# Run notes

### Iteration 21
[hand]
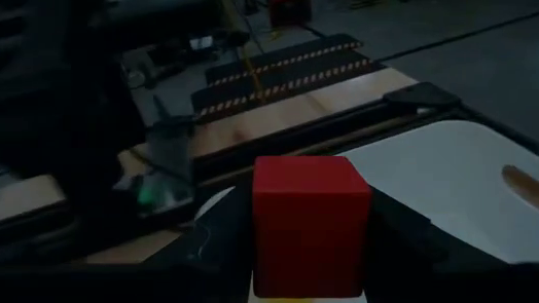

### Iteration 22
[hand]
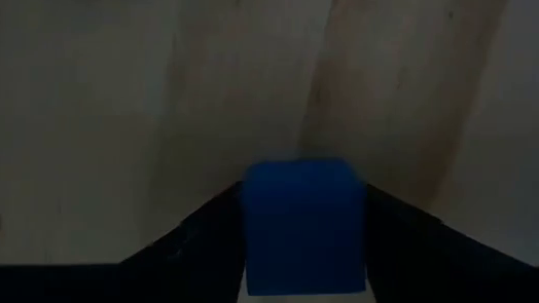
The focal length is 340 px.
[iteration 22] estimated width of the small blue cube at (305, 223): 1.2in.
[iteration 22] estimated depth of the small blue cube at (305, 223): 3.4in.
